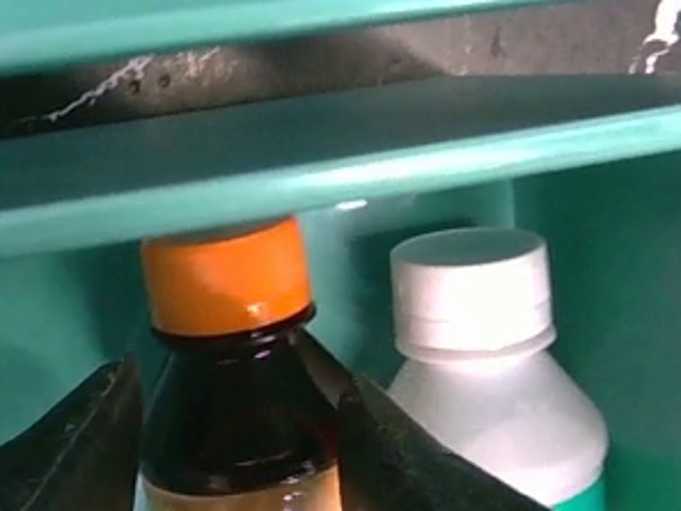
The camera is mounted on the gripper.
**Question:** What's the z-distance of the point at (455, 337) from the camera?
[A] 28.2cm [B] 48.5cm [C] 16.4cm
**Answer:** [C] 16.4cm

**Question:** Please tell me the depth of the point at (40, 342) as seen from the camera.
[A] 25.4cm [B] 12.2cm [C] 17.6cm
**Answer:** [C] 17.6cm

**Question:** From the camera's point of view, is the point at (679, 427) or the point at (533, 200) farther away?
[A] the point at (679, 427) [B] the point at (533, 200)
**Answer:** [B] the point at (533, 200)

**Question:** How far is the point at (462, 310) away from the point at (679, 427)?
[A] 6.8cm [B] 4.1cm [C] 2.5cm [D] 1.5cm
**Answer:** [B] 4.1cm

